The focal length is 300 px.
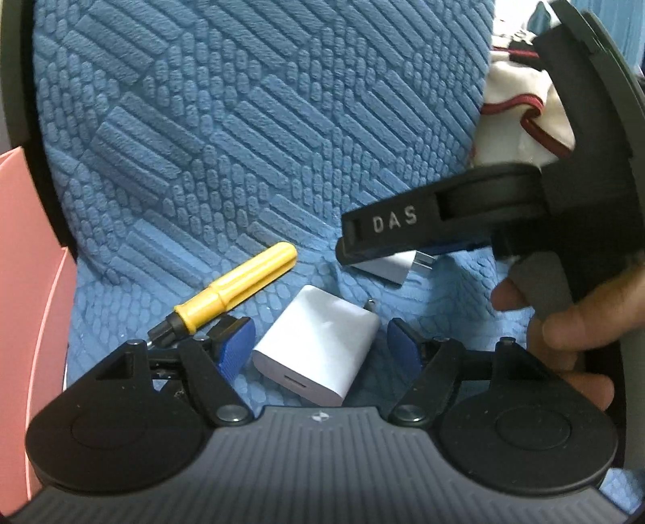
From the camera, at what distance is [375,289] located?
21.9cm

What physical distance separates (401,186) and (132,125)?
0.22 meters

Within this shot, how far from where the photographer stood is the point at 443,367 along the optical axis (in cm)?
8.0

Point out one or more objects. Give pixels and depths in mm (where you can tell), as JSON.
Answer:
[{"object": "large white charger", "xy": [311, 363], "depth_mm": 143}, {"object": "yellow-handled screwdriver", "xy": [238, 288], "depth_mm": 193}, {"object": "pink box", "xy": [24, 302]}, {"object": "blue textured chair cushion", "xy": [262, 141], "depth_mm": 194}]

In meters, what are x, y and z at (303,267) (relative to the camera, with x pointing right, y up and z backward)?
(-0.014, -0.010, -0.228)

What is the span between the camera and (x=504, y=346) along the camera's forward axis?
8.4 cm

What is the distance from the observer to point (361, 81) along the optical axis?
0.20 metres

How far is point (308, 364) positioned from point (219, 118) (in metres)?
0.16

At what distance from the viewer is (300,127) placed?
19.9cm

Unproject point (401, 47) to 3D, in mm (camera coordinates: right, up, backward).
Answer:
(61, 159, -188)

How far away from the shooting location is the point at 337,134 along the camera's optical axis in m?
0.21

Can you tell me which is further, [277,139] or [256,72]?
[277,139]

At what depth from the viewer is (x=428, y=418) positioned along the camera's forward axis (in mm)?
58

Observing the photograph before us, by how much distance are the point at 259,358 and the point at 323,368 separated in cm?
3.5

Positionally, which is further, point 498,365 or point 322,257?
point 322,257

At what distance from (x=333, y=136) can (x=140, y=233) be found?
6.30 inches

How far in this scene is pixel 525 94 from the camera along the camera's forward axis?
18.6 cm

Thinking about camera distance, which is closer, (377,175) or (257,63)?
(257,63)
